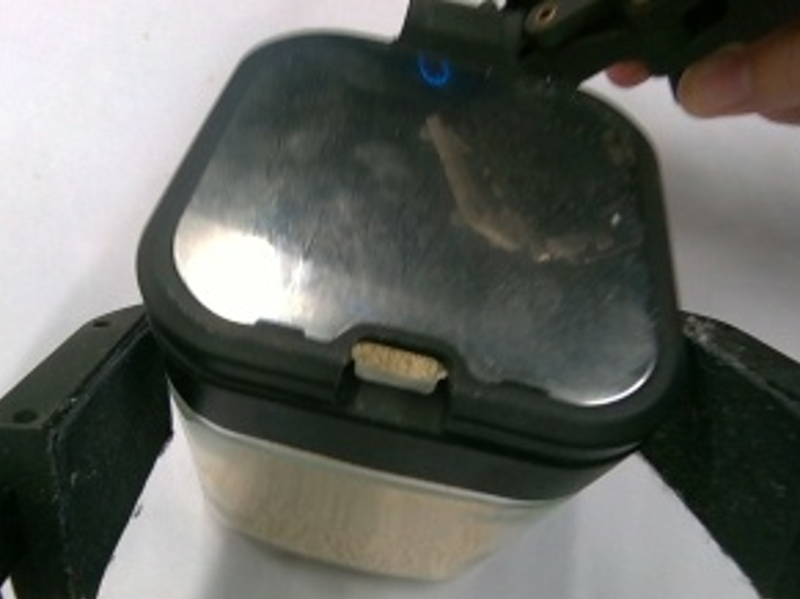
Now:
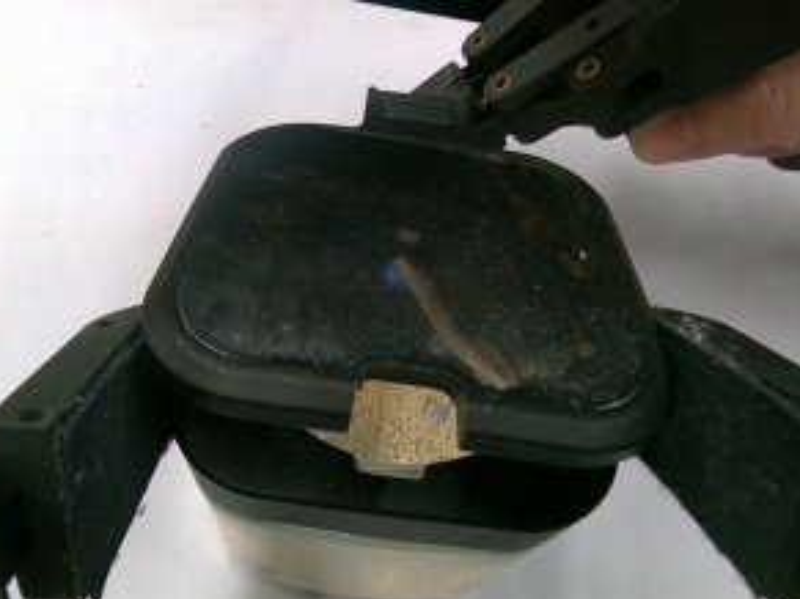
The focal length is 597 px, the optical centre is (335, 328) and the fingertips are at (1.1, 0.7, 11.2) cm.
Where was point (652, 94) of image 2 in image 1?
[713, 25]
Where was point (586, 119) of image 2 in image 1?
[639, 51]
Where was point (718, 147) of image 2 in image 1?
[775, 97]
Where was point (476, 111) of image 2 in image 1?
[524, 35]
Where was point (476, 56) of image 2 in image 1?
out of view
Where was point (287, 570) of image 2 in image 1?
[267, 518]
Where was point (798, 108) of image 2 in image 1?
out of view
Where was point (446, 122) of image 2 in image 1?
[493, 39]
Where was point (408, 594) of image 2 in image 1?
[403, 565]
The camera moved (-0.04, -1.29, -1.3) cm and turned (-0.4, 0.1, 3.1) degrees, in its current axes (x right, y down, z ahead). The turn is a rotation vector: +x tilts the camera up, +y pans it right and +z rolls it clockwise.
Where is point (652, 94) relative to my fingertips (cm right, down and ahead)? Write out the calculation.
Match in image 1: (713, 25)
Lens distortion: small
Corrected for the turn = (713, 25) rotated by (0.4, -0.1, -3.1) degrees = (696, 0)
Disparity in y = 0 − 94 = -94 px
Pixels from centre = 0 − 328 = -328 px
Depth = (focal length × move down − pixels from centre × move ahead) ÷ disparity = (597 × (-1.29) − (-328) × (-1.3)) ÷ (-94) = (-770.13 − 426.4) ÷ (-94) = -1196.53 ÷ (-94) = 12.7 cm
Right of the camera = (x − centre x) × depth ÷ focal length = (652 − 335) × 12.7 ÷ 597 = 6.7 cm
Down from the camera = (y − centre y) × depth ÷ focal length = (94 − 328) × 12.7 ÷ 597 = -5.0 cm
From the fingertips = (right, down, depth) − fingertips = (6.7, -5.0, 12.7) − (1.1, 0.7, 11.2) = (5.6, -5.7, 1.5) cm
Between the fingers? no
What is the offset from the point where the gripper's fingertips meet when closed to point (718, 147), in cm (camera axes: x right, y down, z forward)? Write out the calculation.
Match in image 1: (775, 97)
Lens distortion: small
Corrected for the turn = (775, 97) rotated by (0.4, -0.1, -3.1) degrees = (761, 69)
Disparity in y = 69 − 147 = -78 px
Pixels from centre = 69 − 328 = -259 px
Depth = (focal length × move down − pixels from centre × move ahead) ÷ disparity = (597 × (-1.29) − (-259) × (-1.3)) ÷ (-78) = (-770.13 − 336.7) ÷ (-78) = -1106.83 ÷ (-78) = 14.2 cm
Right of the camera = (x − centre x) × depth ÷ focal length = (718 − 335) × 14.2 ÷ 597 = 9.1 cm
Down from the camera = (y − centre y) × depth ÷ focal length = (147 − 328) × 14.2 ÷ 597 = -4.3 cm
From the fingertips = (right, down, depth) − fingertips = (9.1, -4.3, 14.2) − (1.1, 0.7, 11.2) = (8.0, -5.0, 3.0) cm
Between the fingers? no
